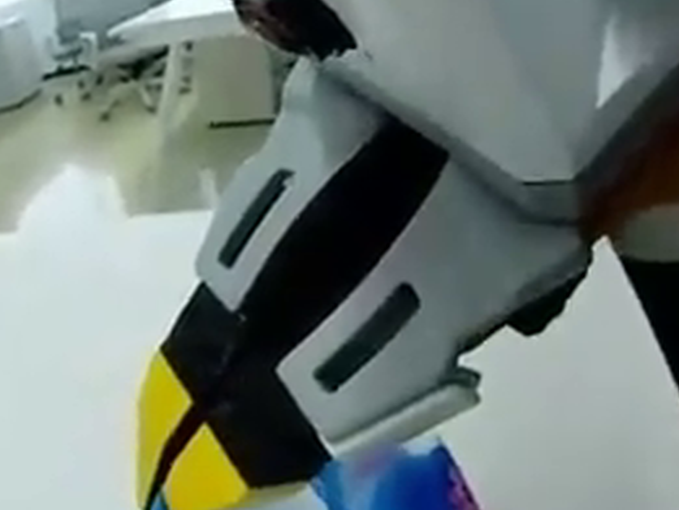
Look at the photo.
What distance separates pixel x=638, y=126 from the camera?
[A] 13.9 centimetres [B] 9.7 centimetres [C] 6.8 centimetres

[C] 6.8 centimetres

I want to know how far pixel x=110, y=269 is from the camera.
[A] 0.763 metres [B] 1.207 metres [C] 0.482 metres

[C] 0.482 metres

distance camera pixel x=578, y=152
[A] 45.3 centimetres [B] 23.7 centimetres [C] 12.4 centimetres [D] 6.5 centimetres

[D] 6.5 centimetres

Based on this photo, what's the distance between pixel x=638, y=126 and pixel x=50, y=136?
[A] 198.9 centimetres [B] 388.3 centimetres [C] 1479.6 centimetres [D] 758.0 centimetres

[B] 388.3 centimetres

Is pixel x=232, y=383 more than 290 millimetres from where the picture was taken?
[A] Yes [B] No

[B] No

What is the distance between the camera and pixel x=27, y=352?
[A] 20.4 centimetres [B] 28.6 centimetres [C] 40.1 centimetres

[C] 40.1 centimetres

